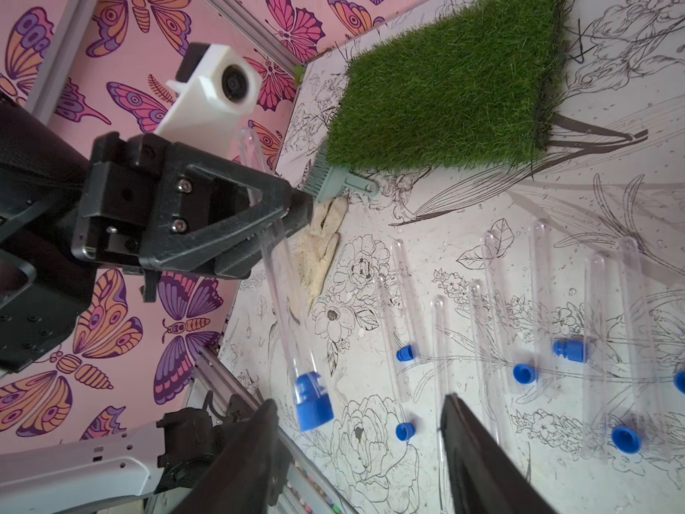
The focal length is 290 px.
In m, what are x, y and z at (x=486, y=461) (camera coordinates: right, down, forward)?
(0.034, 0.044, 0.066)

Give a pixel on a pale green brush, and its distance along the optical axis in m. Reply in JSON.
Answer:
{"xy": [339, 177], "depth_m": 0.515}

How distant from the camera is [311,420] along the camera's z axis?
128mm

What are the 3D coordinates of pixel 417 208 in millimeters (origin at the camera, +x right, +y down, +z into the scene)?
(103, -62, 387)

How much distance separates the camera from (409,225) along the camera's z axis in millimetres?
391

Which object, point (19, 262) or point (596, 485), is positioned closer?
point (19, 262)

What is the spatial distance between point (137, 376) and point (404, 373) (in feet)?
2.070

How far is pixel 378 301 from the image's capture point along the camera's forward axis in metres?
0.396

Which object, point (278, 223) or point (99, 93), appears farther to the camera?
point (99, 93)

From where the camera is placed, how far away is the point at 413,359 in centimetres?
33.9

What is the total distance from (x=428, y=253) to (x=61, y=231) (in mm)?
334

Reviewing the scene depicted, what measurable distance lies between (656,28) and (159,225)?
43.6 cm

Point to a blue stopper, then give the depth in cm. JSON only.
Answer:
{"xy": [312, 401], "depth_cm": 12.8}

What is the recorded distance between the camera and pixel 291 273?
0.494 ft

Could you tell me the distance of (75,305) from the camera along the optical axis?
214 millimetres

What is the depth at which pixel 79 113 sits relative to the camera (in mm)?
552

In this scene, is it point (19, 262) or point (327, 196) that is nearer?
point (19, 262)

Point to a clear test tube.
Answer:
(286, 285)

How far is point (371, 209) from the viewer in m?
0.450

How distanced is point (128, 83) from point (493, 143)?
680 mm
